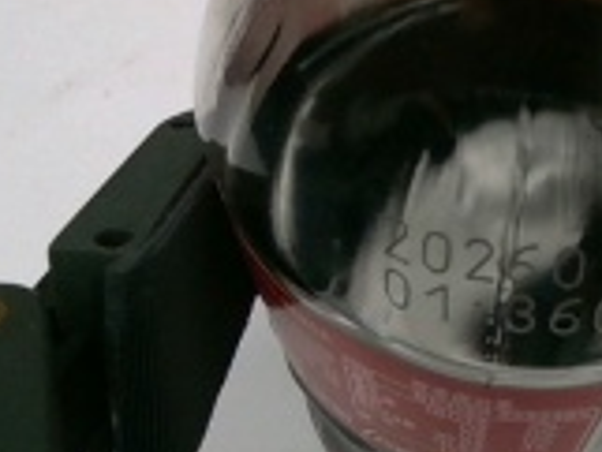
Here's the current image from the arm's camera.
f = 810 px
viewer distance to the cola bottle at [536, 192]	0.064 m.
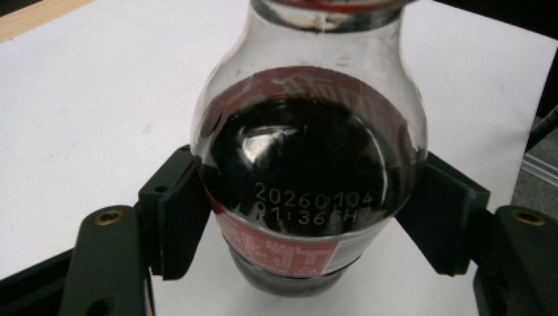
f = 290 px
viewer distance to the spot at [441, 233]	0.083 m.
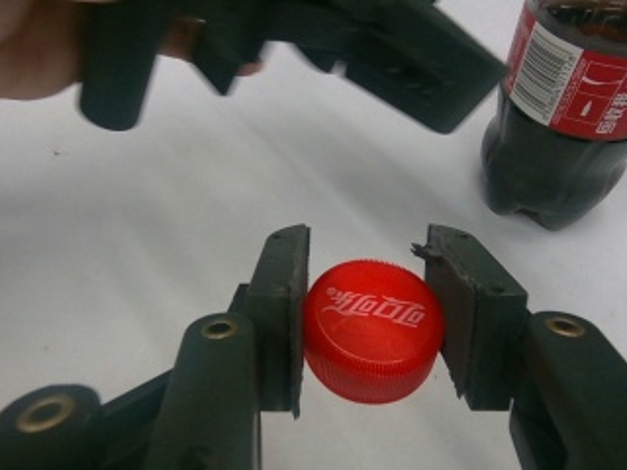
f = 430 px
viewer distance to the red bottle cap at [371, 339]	0.072 m.
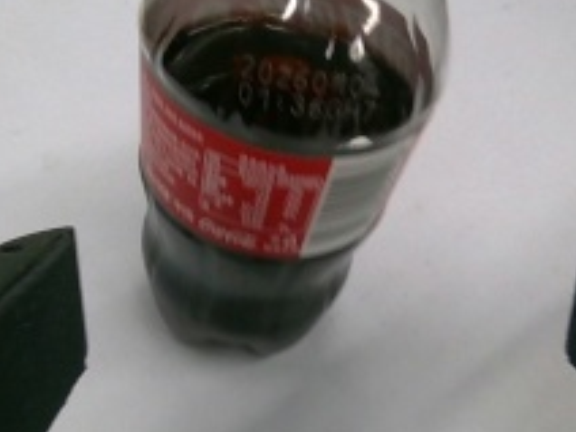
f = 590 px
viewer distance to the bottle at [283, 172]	0.108 m.
